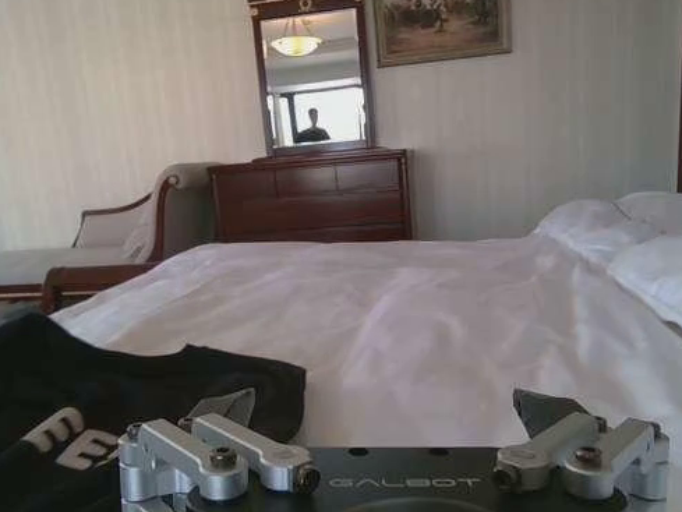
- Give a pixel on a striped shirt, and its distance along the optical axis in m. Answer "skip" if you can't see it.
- skip
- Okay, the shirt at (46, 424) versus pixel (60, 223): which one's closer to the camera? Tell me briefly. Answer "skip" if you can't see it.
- Looks like the shirt at (46, 424).
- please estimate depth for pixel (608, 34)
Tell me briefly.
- Somewhere near 3.07 m.
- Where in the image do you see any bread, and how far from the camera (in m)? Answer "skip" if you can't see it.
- skip
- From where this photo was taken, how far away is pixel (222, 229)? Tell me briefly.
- Estimated at 3.25 m.
